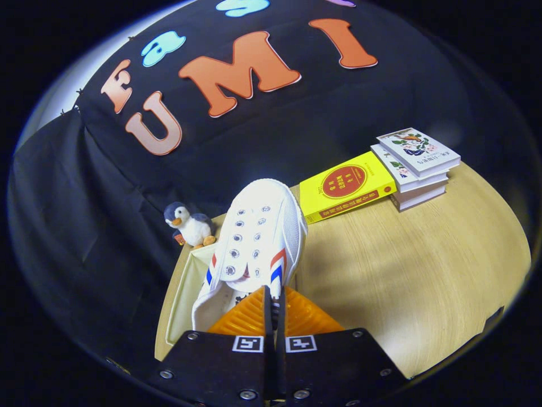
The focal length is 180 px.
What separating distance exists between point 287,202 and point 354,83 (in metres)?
0.644

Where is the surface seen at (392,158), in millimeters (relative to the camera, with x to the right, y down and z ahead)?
(352, -154, 440)

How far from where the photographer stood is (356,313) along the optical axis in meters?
0.248

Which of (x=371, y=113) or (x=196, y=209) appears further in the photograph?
(x=196, y=209)

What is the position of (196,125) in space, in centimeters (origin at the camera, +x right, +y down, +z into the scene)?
(-30.5, -37.0, 65.3)

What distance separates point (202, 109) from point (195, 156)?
245mm

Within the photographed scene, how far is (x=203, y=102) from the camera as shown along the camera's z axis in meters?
0.581

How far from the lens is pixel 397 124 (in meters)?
0.542

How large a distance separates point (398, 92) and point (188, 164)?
97.8 centimetres

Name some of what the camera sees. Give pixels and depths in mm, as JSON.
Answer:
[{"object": "light wood bench", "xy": [415, 271], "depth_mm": 246}]

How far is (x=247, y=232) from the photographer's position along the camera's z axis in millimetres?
164

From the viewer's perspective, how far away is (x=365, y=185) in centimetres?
41.9

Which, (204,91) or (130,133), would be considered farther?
(130,133)

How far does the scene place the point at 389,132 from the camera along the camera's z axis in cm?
57.3

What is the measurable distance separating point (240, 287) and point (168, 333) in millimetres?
262

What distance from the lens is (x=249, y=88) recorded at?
538 mm

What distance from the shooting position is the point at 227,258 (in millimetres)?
151

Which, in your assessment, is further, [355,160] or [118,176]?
[118,176]
